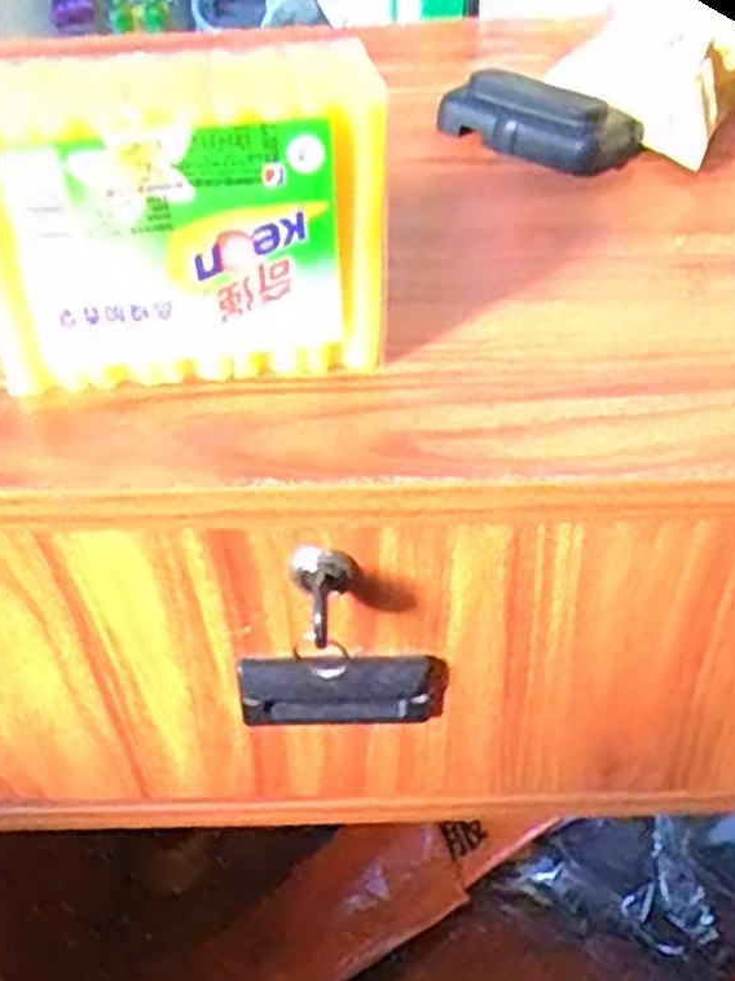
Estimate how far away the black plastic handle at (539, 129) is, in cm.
52.0
